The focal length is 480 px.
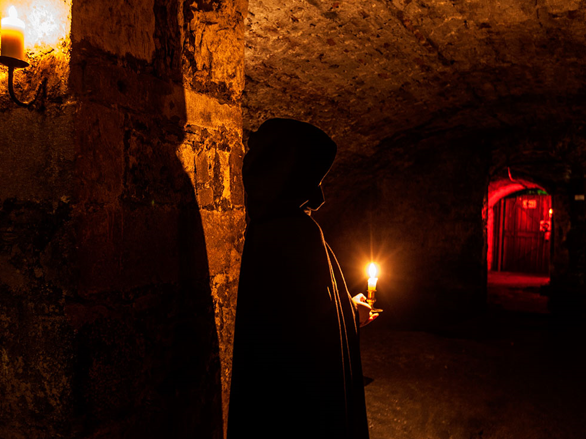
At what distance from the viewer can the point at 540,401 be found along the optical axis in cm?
363

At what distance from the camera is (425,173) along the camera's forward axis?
683 cm

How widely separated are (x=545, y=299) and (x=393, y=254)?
3310 mm

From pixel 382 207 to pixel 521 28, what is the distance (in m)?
3.79

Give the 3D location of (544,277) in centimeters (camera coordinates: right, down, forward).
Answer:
(604, 140, 1218)

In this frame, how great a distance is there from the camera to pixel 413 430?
316 centimetres

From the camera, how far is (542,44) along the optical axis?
3.75m

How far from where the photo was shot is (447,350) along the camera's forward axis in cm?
502

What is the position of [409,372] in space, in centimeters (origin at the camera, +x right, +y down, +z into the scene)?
(101, 133, 431)

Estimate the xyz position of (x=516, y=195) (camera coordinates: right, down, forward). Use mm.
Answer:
(6013, -653, 13580)

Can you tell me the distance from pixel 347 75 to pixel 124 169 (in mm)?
2893

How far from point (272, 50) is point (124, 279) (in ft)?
8.09

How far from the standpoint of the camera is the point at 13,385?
145 centimetres

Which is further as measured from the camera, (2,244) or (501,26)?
(501,26)

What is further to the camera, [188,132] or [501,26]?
[501,26]

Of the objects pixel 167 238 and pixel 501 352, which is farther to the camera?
pixel 501 352

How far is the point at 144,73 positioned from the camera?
5.52 feet

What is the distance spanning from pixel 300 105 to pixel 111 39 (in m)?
3.08

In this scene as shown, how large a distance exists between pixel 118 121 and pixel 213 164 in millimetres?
544

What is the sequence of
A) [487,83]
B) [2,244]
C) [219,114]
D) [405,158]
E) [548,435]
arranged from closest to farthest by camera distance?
[2,244], [219,114], [548,435], [487,83], [405,158]

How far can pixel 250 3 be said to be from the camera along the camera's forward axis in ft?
9.47

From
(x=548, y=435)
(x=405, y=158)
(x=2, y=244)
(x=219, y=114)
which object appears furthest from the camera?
(x=405, y=158)

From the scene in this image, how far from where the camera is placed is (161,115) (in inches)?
69.2
